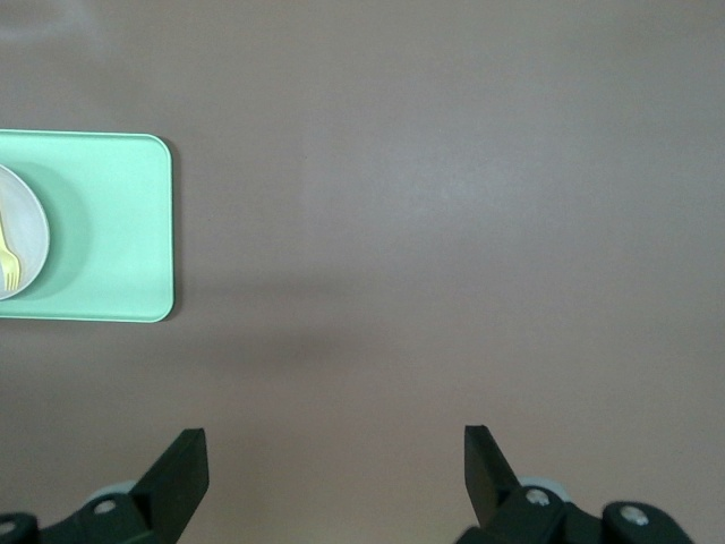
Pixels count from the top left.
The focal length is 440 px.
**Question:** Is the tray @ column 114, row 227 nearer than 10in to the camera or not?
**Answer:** no

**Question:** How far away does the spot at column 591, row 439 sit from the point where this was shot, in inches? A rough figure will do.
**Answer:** The camera is 26in from the spot at column 591, row 439.

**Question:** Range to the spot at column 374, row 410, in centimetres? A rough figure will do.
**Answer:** I'd say 65cm.

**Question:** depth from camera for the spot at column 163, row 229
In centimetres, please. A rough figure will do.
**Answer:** It's 62cm away.

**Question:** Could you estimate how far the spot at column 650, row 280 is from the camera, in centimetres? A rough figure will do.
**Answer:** Looks like 62cm.

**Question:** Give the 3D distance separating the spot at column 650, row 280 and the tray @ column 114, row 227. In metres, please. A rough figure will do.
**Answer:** Best guess: 0.77m.

